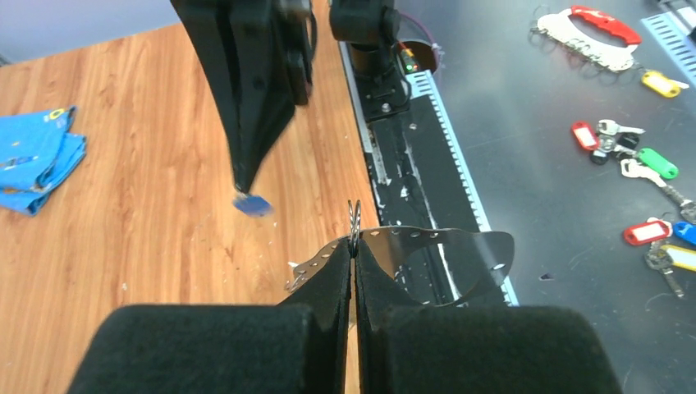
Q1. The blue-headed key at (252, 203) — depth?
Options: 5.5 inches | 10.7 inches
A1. 10.7 inches

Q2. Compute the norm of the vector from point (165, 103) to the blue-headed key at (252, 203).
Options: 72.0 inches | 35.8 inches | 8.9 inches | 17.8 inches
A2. 17.8 inches

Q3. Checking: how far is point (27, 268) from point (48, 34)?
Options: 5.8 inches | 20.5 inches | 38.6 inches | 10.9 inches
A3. 20.5 inches

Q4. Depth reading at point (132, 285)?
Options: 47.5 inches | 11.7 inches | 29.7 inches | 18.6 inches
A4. 18.6 inches

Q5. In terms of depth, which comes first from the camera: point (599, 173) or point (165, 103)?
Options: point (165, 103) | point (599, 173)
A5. point (599, 173)

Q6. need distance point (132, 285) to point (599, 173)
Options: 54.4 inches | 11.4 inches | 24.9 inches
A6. 24.9 inches

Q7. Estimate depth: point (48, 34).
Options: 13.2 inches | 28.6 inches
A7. 28.6 inches

